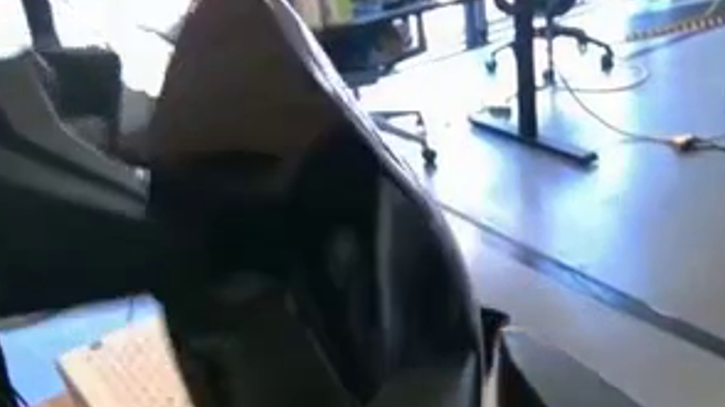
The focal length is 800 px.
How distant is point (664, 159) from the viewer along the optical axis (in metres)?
3.11

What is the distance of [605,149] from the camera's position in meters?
3.25

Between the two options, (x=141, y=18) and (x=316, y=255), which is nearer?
(x=316, y=255)

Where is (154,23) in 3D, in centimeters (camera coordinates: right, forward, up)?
(-89.3, 353.2, 77.8)

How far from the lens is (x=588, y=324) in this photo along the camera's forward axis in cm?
223.2

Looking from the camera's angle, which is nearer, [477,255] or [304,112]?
[304,112]

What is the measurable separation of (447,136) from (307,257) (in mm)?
3477

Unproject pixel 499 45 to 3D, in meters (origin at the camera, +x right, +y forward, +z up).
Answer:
(0.777, 4.463, 0.885)

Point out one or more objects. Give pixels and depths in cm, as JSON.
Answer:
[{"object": "plate", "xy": [282, 220], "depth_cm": 14.2}]

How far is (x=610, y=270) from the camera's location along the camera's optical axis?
246.2cm

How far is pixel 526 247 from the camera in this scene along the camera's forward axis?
2.65 metres

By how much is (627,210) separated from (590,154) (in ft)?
1.51

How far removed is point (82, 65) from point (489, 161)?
3.09 meters

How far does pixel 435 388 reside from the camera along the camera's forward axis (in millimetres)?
83

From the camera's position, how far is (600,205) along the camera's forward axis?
111.45 inches

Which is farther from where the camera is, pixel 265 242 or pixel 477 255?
pixel 477 255

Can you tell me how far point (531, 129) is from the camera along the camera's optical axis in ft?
11.04

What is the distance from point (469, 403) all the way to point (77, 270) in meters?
0.11
